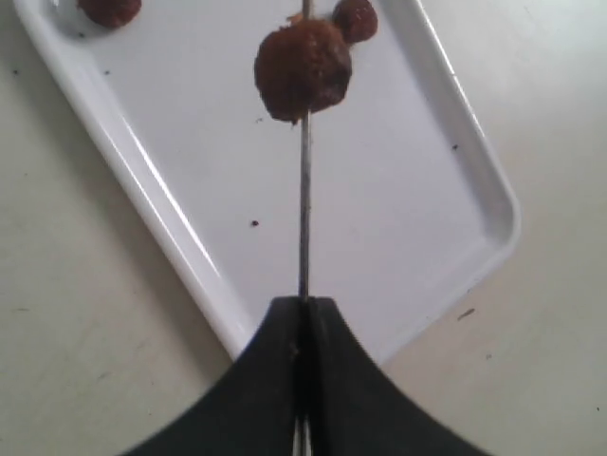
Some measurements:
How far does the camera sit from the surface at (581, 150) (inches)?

13.3 in.

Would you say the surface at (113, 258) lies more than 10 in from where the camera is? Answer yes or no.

No.

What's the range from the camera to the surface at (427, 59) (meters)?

0.285 m.

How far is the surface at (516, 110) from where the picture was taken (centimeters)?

31.6 cm.

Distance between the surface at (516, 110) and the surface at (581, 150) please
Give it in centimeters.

6.5 cm.

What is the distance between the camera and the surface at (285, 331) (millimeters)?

96 mm.

